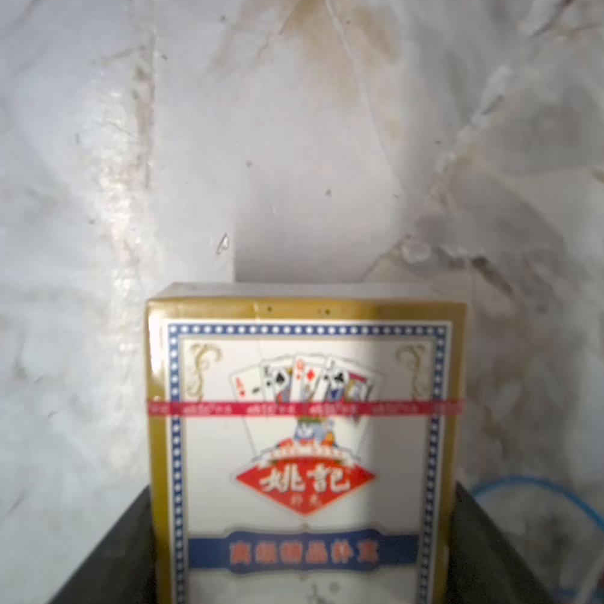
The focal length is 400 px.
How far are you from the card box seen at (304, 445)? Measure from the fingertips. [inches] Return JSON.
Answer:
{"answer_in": 1.1}
